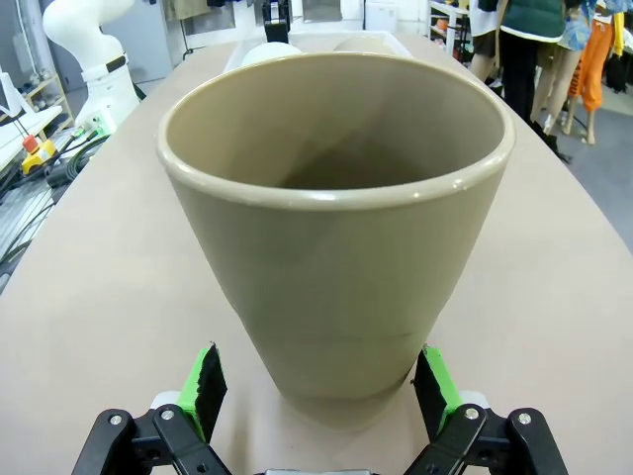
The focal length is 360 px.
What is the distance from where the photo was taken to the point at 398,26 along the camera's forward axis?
11.159ft

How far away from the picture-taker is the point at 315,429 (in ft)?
0.574

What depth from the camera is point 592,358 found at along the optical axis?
183 mm

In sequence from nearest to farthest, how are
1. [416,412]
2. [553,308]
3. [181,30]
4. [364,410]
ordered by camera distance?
[364,410], [416,412], [553,308], [181,30]

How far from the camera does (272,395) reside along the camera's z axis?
190 mm

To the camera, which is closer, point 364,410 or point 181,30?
point 364,410

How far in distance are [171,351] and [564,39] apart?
2176 mm

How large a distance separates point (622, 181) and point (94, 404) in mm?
2727

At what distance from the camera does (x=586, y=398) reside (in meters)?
0.166

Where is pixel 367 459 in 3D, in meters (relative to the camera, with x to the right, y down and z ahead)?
(0.026, 0.107, 0.162)

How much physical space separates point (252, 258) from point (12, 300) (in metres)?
0.322

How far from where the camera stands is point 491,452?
85mm

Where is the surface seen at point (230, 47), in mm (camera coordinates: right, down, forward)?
(-208, -490, 754)

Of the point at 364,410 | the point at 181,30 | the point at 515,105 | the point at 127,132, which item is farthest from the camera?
the point at 181,30

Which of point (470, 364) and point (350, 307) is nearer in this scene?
point (350, 307)

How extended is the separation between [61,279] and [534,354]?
0.370m

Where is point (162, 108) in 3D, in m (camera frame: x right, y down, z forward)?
(-0.244, -0.226, 0.502)

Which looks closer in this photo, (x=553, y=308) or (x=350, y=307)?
(x=350, y=307)

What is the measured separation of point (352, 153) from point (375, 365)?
0.073 m

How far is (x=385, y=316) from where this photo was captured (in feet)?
0.280

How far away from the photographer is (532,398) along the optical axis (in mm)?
173

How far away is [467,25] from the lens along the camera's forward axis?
2221 mm

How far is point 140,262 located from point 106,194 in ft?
0.445
